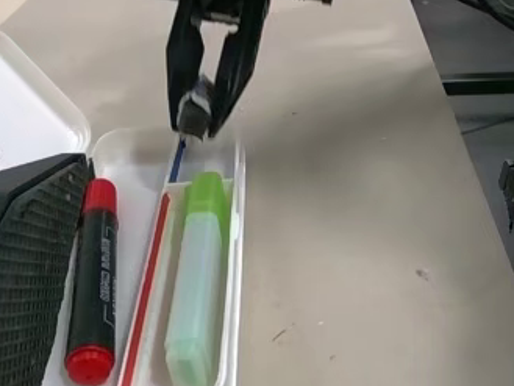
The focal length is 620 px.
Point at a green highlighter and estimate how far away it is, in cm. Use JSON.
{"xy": [189, 341], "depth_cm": 23.5}
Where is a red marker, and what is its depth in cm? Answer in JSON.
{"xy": [89, 360], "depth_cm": 23.2}
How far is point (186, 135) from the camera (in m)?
0.37
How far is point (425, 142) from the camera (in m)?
0.36
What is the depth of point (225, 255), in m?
0.28
